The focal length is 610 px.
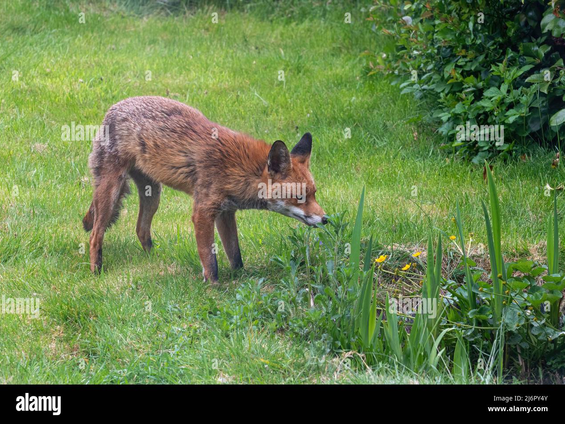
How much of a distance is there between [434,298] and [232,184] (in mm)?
2385

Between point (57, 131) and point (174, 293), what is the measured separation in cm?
515

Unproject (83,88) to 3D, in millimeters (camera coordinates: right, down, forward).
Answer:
(-3564, -2219, 10863)

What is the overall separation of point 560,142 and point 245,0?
30.3 feet

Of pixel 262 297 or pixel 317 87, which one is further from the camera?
pixel 317 87

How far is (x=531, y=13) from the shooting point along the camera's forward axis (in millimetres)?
7464

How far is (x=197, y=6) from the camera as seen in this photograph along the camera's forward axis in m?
14.7

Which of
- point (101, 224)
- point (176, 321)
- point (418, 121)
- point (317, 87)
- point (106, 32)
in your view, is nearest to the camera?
point (176, 321)

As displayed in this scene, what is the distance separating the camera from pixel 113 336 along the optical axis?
4983 mm

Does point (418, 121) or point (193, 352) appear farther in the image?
point (418, 121)

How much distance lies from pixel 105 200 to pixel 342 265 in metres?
2.73

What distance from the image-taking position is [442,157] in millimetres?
8612

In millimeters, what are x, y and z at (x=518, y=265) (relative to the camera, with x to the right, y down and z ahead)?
(1861, 424, 4783)

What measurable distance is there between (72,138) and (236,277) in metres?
4.74

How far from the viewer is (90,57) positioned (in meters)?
12.1

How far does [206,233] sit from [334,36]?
27.3ft

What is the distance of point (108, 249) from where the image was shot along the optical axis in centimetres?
704

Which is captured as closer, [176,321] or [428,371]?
[428,371]

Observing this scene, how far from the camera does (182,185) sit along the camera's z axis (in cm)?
632

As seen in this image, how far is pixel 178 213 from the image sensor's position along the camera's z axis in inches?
311

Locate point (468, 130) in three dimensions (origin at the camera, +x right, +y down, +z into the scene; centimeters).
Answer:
(247, -109, 808)

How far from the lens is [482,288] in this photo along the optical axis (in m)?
4.94
